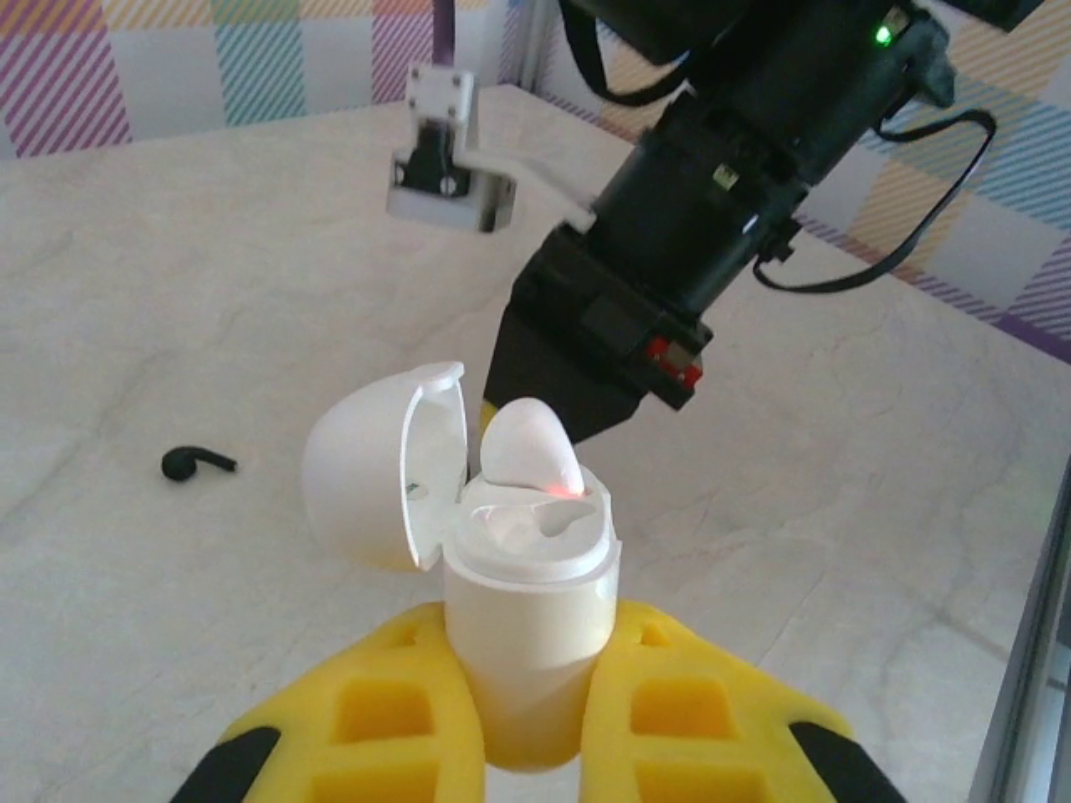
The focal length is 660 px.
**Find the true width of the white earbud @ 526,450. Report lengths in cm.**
1.3

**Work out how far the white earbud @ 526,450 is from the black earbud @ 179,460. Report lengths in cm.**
27.6

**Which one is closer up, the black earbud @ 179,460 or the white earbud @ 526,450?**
white earbud

